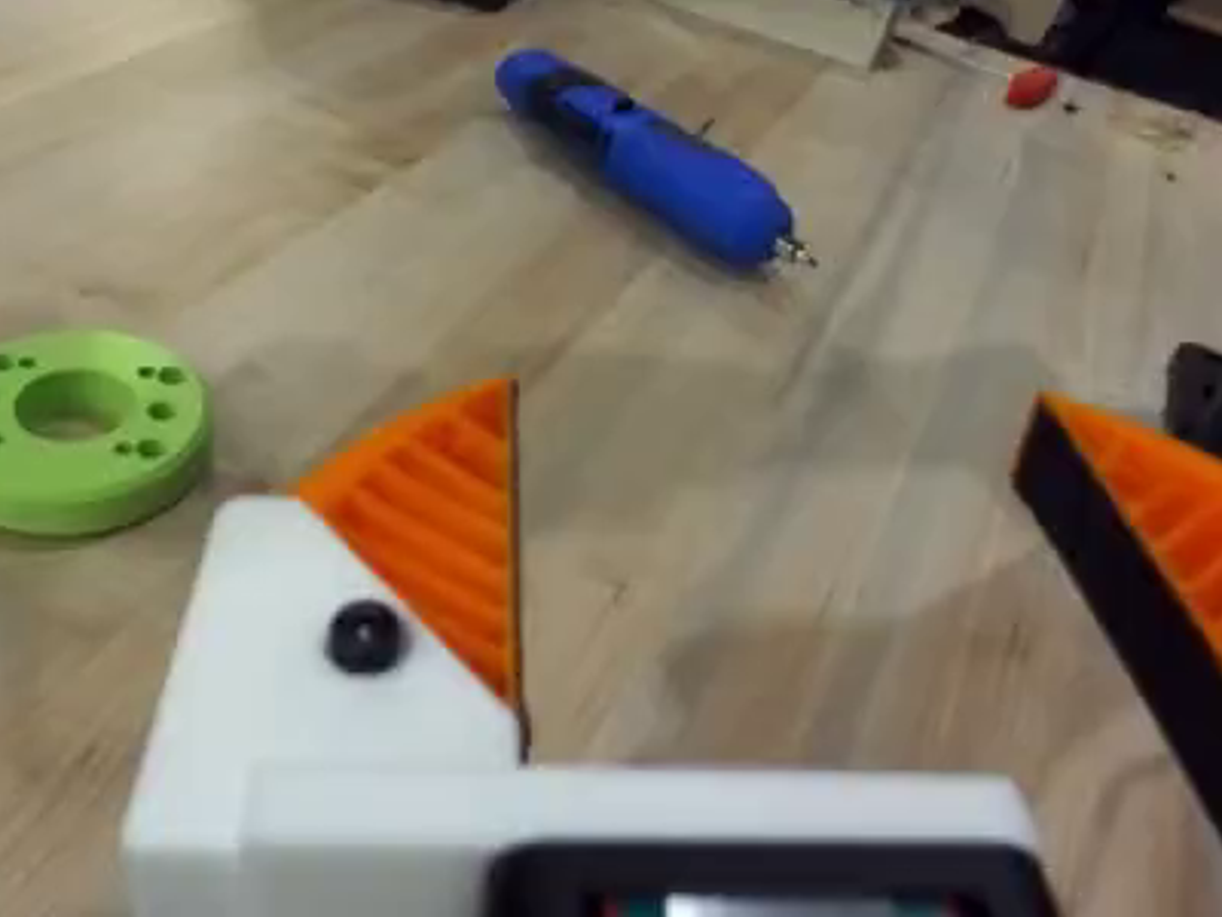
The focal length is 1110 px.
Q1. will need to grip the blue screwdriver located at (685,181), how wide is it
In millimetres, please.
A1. 43 millimetres

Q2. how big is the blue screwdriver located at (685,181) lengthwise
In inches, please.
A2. 8.2 inches

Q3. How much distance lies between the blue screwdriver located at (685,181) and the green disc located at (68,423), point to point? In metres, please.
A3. 0.309 metres

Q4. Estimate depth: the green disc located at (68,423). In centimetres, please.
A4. 39.1 centimetres

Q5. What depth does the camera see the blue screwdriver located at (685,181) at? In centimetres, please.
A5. 54.7 centimetres

